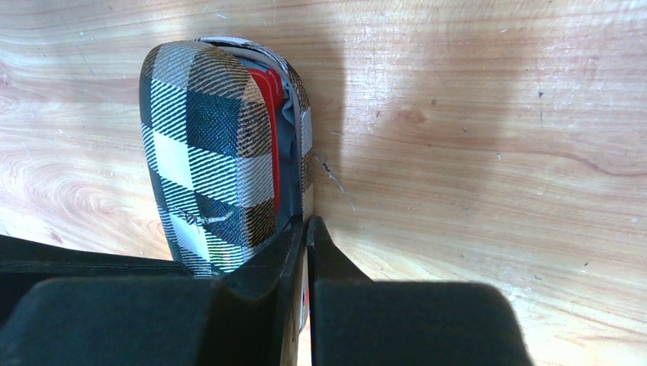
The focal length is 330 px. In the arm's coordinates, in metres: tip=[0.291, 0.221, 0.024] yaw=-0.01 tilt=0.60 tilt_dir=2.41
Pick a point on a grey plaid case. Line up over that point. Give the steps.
Grey plaid case: at (203, 108)
Spot straight below the gripper: (314, 216)
Error right in the image ≈ -0.011 m
Error up in the image ≈ 0.062 m
Image right, in the arm's axes = (cos(yaw), sin(yaw)) = (cos(-0.01), sin(-0.01)) = (1.000, -0.010)
Image up, in the arm's axes = (-sin(yaw), cos(yaw)) = (0.010, 1.000)
Move = error right × image right + error up × image up = -0.011 × (1.000, -0.010) + 0.062 × (0.010, 1.000) = (-0.010, 0.062) m
Target = tip + move = (0.291, 0.221) + (-0.010, 0.062) = (0.281, 0.283) m
Distance to move = √((-0.010)² + 0.062²) = 0.063 m
Lined up already (within 0.02 m)? 0.063 ≥ 0.02, so no
